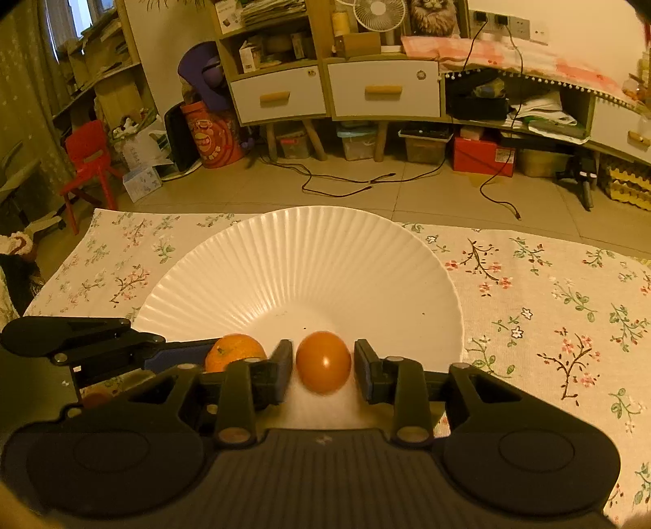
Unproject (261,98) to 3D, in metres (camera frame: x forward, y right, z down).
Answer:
(0.971, -0.229, -0.663)

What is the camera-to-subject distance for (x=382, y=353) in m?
0.166

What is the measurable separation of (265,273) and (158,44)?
1747 millimetres

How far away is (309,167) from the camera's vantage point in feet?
3.682

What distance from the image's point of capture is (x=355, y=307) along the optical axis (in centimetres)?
19.7

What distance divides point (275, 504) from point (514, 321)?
195 millimetres

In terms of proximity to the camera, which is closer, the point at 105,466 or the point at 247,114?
the point at 105,466

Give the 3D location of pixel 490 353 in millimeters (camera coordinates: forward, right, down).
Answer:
(165, 105, 48)

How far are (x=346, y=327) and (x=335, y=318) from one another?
0.012m

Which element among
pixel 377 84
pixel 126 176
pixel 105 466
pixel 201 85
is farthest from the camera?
pixel 126 176

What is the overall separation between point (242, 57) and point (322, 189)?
60.9cm

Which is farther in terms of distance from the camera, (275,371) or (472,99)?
(472,99)

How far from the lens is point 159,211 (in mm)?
1144

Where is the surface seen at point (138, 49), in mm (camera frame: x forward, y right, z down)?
(1125, -1073, -1321)

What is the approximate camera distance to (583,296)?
0.172 m

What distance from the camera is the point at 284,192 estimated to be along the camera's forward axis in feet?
3.368

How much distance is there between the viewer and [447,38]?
0.719m

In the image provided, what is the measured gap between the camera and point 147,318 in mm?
191

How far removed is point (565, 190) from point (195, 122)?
5.050ft

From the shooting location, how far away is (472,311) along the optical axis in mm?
189

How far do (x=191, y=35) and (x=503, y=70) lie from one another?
139.6 centimetres

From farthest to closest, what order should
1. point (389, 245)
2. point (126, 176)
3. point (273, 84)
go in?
point (126, 176)
point (273, 84)
point (389, 245)

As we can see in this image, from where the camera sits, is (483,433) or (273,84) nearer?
(483,433)
